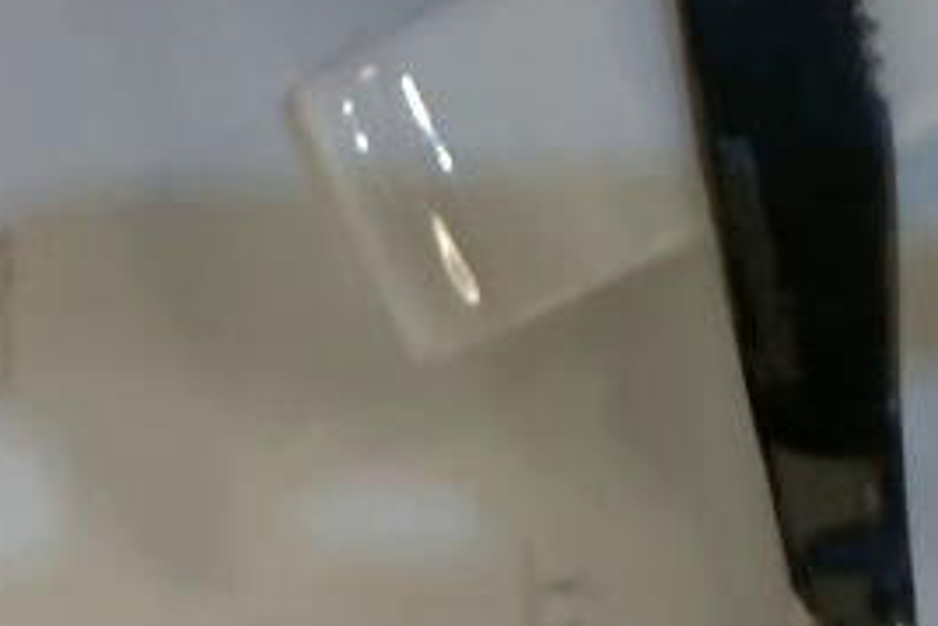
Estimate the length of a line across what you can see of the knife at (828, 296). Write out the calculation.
Real span ≈ 1.5 cm
Opposite edges: (733, 312), (895, 286)
Apparent span = √((895 - 733)² + (312 - 286)²) = 164 px
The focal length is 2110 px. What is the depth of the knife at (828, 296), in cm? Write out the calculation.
Distance = focal length × real span / apparent span = 2110 × 1.5 / 164 = 19.3 cm
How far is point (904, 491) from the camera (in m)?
0.204
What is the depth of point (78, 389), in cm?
22.8
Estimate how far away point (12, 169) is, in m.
0.226
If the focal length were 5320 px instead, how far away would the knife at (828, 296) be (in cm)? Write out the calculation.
Distance = focal length × real span / apparent span = 5320 × 1.5 / 164 = 48.7 cm
